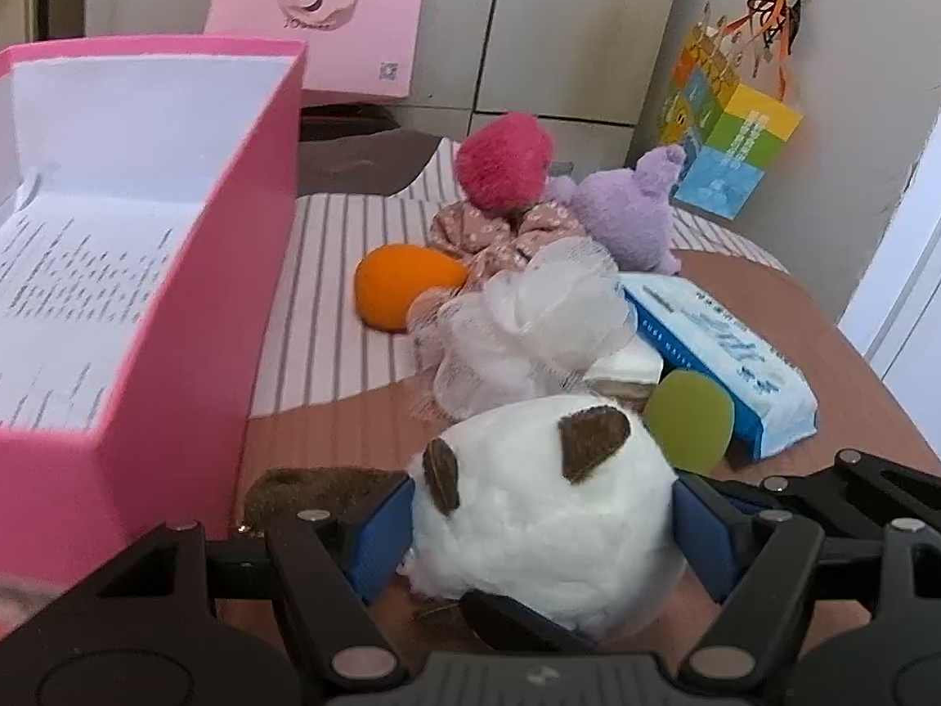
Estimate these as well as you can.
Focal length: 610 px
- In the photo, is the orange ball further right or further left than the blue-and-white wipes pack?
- Left
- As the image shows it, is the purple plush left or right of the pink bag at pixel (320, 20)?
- Right
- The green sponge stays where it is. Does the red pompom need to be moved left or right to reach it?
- Right
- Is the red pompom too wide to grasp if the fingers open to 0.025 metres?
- Yep
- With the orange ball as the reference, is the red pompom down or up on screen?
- Up
